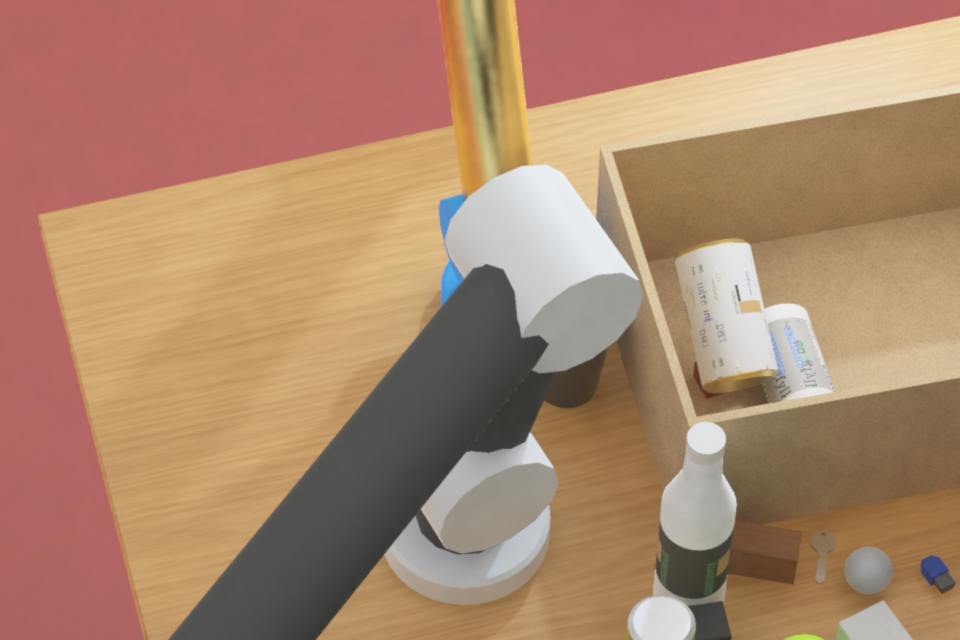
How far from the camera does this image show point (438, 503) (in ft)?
8.058

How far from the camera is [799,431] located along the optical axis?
8.251ft

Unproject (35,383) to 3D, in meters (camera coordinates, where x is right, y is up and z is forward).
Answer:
(-0.518, -0.074, 3.585)

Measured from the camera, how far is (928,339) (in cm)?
273.2

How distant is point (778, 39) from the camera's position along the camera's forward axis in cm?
390.8

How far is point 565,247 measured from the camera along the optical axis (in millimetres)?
2310

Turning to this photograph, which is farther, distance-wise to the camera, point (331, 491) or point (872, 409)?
point (872, 409)

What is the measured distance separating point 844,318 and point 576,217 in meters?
0.486

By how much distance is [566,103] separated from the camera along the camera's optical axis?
2898mm

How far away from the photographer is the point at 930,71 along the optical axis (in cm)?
292.4

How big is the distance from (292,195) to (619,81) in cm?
110.7

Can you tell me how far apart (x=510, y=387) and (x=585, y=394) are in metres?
0.370

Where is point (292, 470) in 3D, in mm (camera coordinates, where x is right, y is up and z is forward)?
(-162, -130, 2650)

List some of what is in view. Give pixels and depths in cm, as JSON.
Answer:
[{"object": "key", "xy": [822, 551], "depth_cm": 260.0}, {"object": "can", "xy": [726, 315], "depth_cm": 261.3}]

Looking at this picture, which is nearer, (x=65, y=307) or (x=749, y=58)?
(x=65, y=307)

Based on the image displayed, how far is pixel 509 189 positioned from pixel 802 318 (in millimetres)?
437

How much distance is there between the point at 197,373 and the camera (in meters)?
2.711
